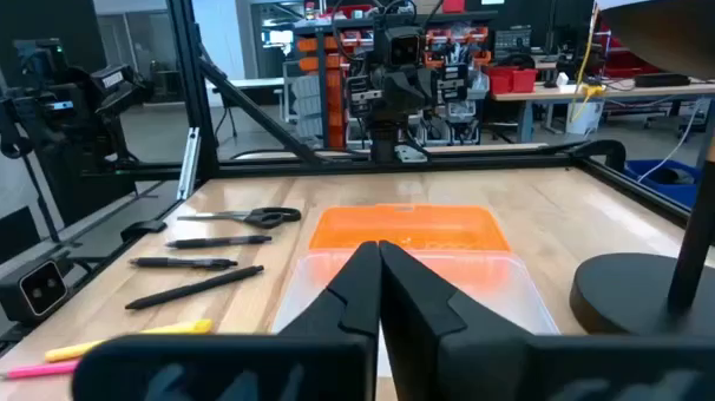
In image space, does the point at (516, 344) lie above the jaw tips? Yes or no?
no
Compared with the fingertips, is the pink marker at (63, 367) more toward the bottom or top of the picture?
bottom
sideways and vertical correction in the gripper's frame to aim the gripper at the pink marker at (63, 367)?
left 9.4 in, then down 7.5 in
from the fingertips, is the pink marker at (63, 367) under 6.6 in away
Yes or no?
no
